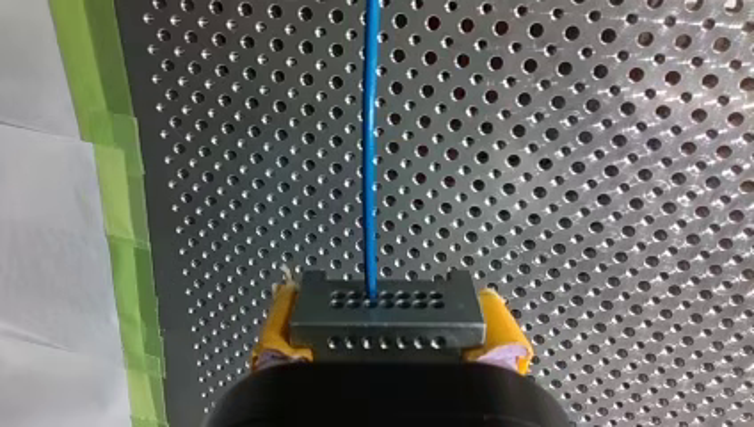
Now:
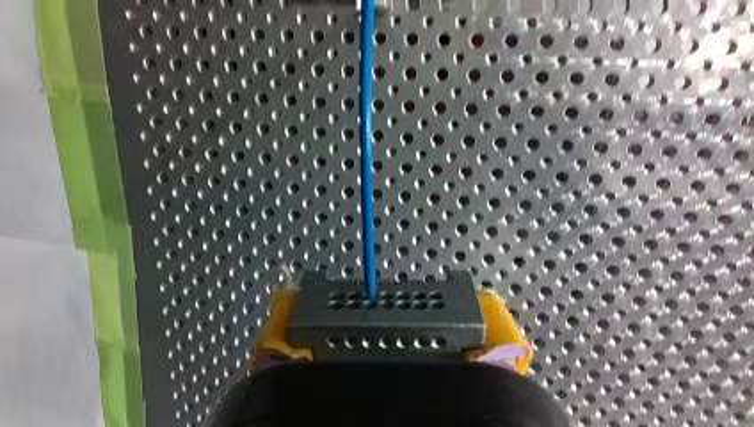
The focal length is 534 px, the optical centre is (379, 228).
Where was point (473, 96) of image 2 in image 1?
out of view
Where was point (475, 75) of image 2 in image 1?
out of view
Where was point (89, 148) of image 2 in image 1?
[89, 31]
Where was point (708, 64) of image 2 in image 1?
out of view
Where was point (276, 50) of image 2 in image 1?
out of view
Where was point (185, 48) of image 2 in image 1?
out of view
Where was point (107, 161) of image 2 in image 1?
[108, 45]
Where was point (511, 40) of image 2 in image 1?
out of view
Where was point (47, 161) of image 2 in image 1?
[45, 45]
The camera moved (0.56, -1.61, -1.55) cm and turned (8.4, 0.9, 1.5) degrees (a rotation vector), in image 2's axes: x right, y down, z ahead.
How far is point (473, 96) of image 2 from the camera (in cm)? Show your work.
In image 1: out of view, so can't triangulate
Estimated depth: about 33.6 cm
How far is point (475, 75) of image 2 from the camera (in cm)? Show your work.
In image 1: out of view, so can't triangulate
Estimated depth: about 33.4 cm
